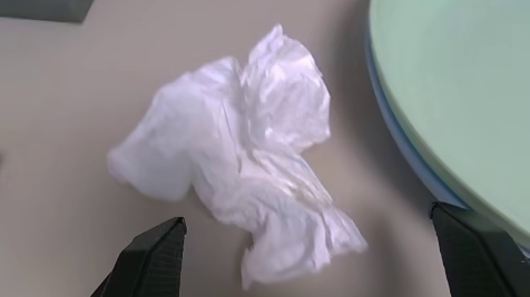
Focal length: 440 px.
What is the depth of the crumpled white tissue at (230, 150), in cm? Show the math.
Physical size ~ 7.7 cm
Opposite edges: (189, 72), (297, 276)
Size in pixels = sqrt((297 - 189)**2 + (276 - 72)**2) = 231 px
Distance = focal length * physical size / size in pixels = 440 * 7.7 / 231 = 14.7 cm
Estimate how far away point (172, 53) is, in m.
0.191
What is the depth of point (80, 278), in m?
0.143
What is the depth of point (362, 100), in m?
0.178
